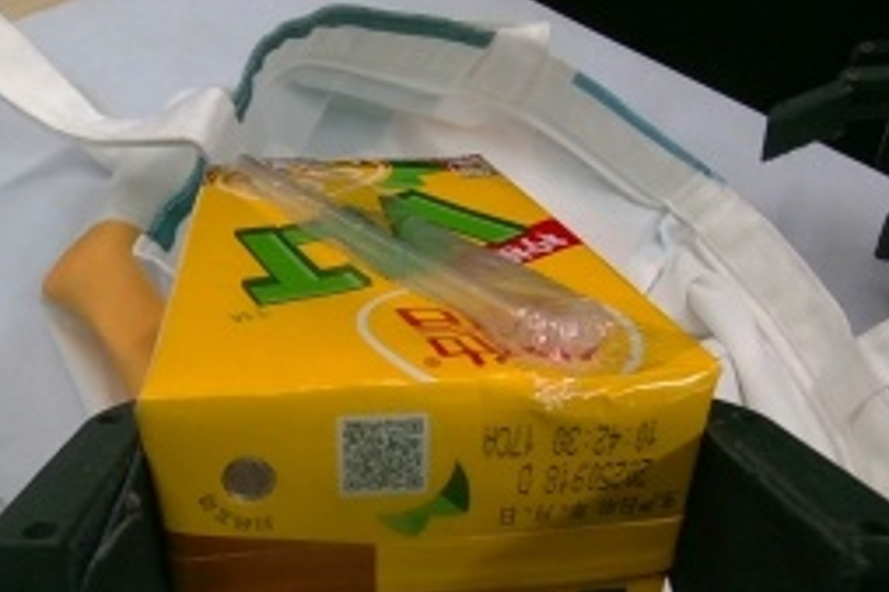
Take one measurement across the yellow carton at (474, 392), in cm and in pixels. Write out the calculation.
True span ~ 6.2 cm
Opposite edges: (140, 422), (716, 371)
Span in pixels = sqrt((716 - 140)**2 + (422 - 371)**2) = 578 px
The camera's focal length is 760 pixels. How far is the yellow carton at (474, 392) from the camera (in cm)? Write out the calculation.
Depth = focal length * true span / span in pixels = 760 * 6.2 / 578 = 8.2 cm
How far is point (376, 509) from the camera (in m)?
0.084
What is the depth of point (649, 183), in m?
0.358
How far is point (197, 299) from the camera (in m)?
0.098
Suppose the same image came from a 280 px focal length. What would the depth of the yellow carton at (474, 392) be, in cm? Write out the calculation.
Depth = focal length * true span / span in pixels = 280 * 6.2 / 578 = 3.0 cm
